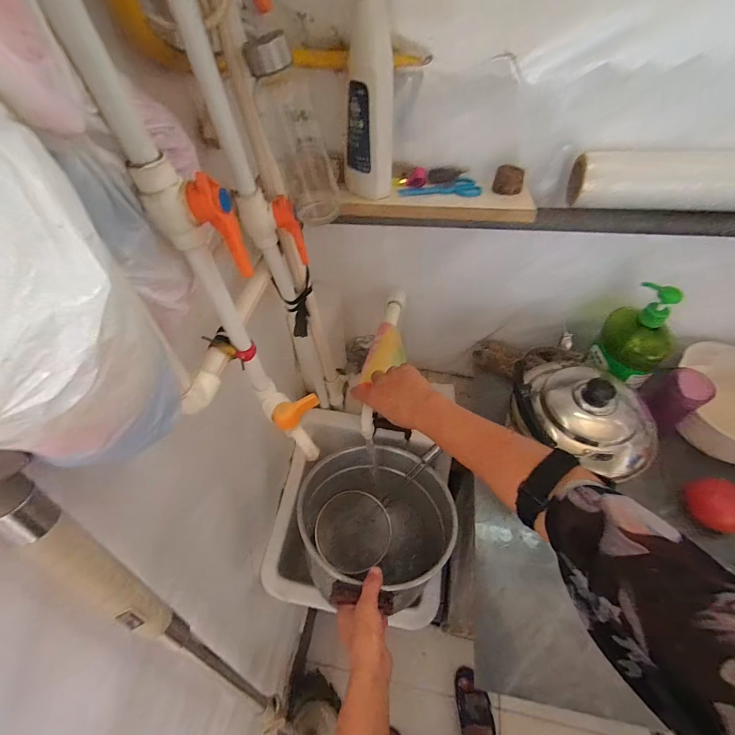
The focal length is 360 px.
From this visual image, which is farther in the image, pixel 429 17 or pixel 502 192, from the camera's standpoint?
pixel 502 192

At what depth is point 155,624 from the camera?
34.6cm

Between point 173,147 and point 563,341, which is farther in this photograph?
point 563,341

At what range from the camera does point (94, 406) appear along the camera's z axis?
187mm

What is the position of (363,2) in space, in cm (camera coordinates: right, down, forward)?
(-0.4, -39.4, 38.5)

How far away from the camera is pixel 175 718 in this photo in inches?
19.70

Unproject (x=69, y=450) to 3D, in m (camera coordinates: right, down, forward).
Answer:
(-0.170, 0.047, 0.203)

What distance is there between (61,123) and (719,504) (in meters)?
0.867

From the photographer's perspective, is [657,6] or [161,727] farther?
[161,727]

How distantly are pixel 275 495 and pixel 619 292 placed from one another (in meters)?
0.810

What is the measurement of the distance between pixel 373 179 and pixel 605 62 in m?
0.304

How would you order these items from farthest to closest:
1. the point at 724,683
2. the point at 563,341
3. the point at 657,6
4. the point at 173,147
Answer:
the point at 563,341 → the point at 657,6 → the point at 173,147 → the point at 724,683

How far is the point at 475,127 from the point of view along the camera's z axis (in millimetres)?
503

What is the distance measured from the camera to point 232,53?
0.333 metres

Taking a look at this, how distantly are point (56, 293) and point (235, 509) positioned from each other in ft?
1.822

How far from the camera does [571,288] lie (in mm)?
725

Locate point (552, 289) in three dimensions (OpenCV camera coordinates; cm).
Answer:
(38.0, -16.0, 73.4)

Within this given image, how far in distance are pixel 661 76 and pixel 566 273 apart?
0.331 meters

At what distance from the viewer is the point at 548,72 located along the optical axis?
0.441 meters

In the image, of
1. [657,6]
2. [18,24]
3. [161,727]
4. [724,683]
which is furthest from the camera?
[161,727]

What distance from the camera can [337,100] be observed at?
1.638 ft

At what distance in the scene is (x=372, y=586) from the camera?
18.12 inches

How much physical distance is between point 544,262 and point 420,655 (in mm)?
1188
